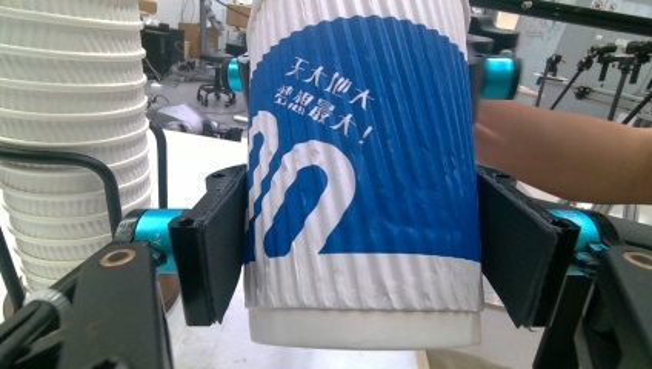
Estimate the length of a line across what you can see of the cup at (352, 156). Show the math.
True size ≈ 5.6 cm
Endpoints: (249, 156), (472, 156)
Apparent size = 472 - 249 = 223 px
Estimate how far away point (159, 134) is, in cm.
23.4
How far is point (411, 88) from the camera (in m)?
0.077
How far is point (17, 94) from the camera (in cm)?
15.3
